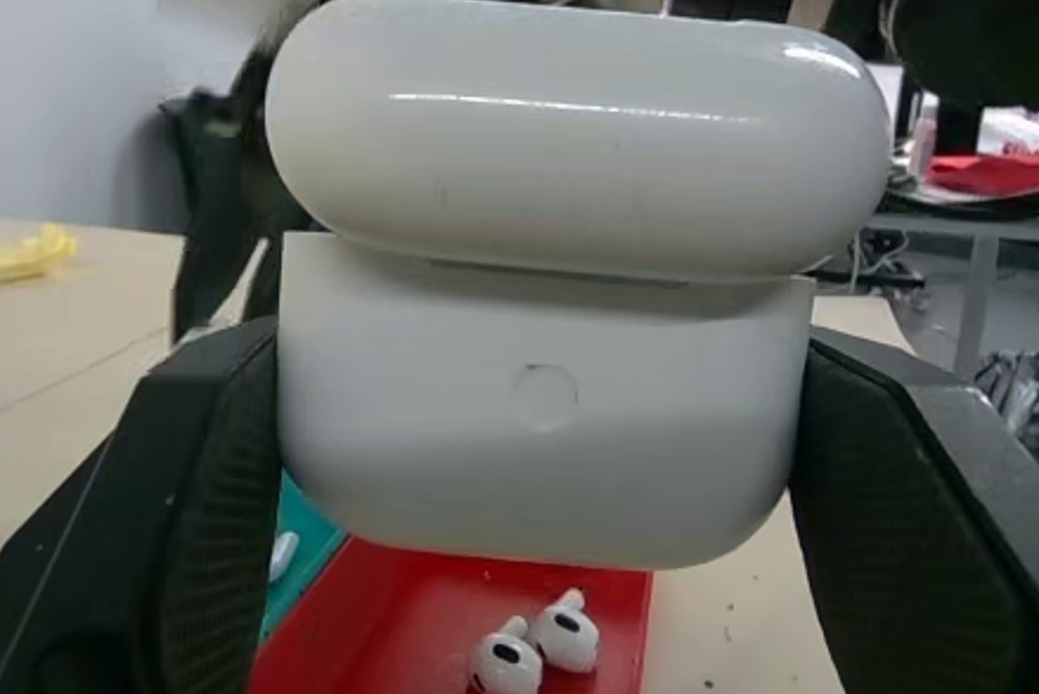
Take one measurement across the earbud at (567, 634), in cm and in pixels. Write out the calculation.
True size ≈ 2.0 cm
Edge pixels: (549, 606), (591, 670)
Size in the image = √((591 - 549)² + (670 - 606)²) = 77 px
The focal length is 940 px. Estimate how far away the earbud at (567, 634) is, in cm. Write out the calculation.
Depth = focal length · true size / size in the image = 940 · 2.0 / 77 = 24.4 cm
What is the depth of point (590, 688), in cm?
24.8
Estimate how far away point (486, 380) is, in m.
0.085
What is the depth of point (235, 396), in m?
0.080
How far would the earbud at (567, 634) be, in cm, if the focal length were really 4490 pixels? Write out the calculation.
Depth = focal length · true size / size in the image = 4490 · 2.0 / 77 = 116.6 cm
